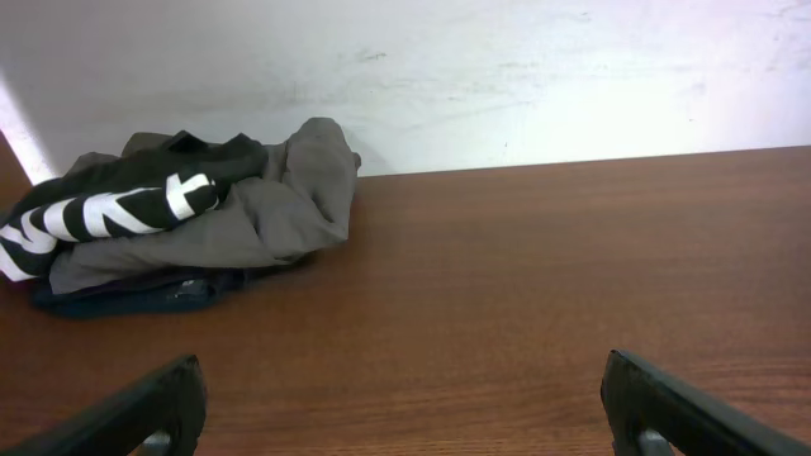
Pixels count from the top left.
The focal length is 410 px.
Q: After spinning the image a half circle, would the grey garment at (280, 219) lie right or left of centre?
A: right
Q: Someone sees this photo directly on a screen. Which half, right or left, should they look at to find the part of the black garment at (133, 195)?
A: left
